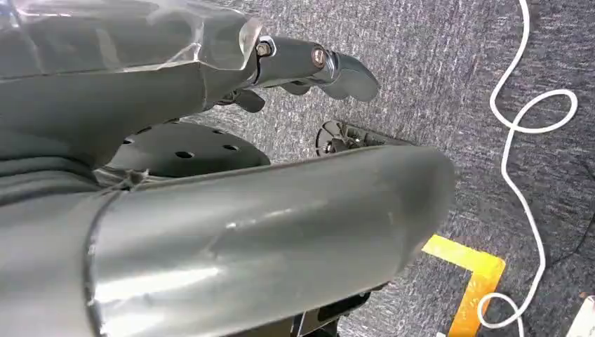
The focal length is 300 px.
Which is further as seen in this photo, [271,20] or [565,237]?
[271,20]

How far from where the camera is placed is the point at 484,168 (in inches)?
22.65

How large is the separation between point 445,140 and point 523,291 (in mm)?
328

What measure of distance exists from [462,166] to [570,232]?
0.21 meters

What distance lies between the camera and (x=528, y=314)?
1.903 ft

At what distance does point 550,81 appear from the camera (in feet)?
1.65

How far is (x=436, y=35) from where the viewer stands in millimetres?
576

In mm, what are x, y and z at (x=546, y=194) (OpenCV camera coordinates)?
(439, 43, 534)

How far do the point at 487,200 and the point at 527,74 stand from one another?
23.7 centimetres

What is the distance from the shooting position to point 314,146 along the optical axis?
2.455 feet

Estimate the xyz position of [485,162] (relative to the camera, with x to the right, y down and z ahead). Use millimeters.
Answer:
(351, -15, 574)

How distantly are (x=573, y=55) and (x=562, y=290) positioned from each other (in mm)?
415

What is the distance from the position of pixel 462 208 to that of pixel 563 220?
6.34 inches

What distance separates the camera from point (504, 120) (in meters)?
0.54

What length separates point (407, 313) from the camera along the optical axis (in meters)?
0.71

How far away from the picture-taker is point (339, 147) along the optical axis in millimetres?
657

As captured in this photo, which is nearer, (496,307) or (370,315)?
(496,307)

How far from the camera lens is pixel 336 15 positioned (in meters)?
0.67

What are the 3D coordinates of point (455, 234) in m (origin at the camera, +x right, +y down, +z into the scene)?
(0.320, 0.134, 0.623)

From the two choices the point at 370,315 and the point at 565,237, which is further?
the point at 370,315

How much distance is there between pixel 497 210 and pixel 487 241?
67 mm
